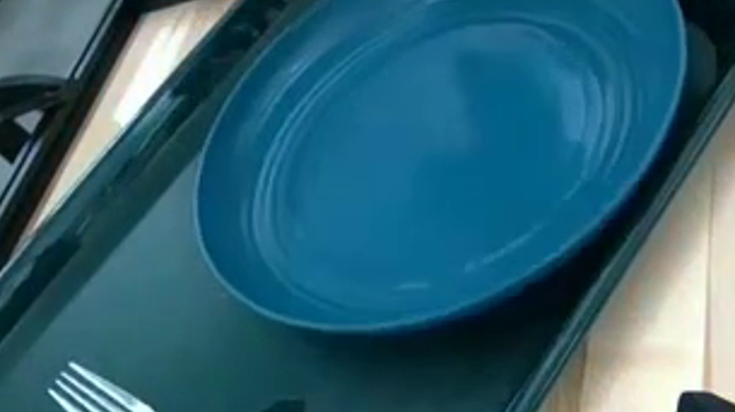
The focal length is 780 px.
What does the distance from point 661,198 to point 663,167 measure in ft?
0.06

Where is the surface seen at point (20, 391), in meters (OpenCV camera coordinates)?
(-0.200, 0.108, 0.453)

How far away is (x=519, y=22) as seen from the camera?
1.367 feet

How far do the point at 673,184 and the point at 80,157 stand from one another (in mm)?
433

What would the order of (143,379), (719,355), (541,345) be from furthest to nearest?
(143,379), (541,345), (719,355)

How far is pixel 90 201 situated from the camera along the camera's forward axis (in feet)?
1.70

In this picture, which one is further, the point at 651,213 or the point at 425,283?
the point at 425,283

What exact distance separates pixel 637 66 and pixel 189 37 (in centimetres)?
37.3

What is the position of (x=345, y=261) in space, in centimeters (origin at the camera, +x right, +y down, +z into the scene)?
(-1.0, 2.7, 37.8)

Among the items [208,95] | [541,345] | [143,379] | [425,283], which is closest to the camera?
[541,345]

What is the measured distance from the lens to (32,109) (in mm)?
616

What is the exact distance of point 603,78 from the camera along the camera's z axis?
0.36 meters

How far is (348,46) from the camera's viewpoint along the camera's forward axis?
1.513ft

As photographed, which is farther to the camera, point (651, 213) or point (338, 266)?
point (338, 266)

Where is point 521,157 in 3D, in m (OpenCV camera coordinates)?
(0.073, -0.022, 0.367)

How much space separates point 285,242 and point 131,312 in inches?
4.48

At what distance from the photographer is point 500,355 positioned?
12.42 inches

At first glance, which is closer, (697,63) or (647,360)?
(647,360)

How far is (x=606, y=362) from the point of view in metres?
0.29

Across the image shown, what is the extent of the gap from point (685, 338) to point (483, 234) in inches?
4.00

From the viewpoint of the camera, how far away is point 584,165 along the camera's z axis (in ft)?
1.13

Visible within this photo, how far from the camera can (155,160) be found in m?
0.53

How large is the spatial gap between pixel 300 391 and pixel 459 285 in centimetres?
8.9
